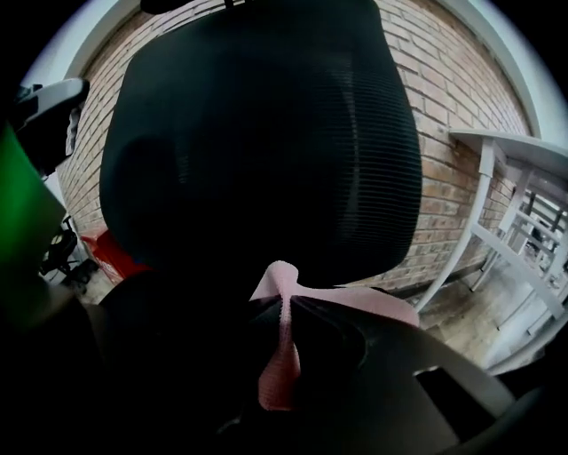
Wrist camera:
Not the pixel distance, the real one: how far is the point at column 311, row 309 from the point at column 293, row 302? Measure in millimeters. approximately 21 mm
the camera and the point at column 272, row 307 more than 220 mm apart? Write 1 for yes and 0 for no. 0
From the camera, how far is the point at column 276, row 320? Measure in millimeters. approximately 98 mm
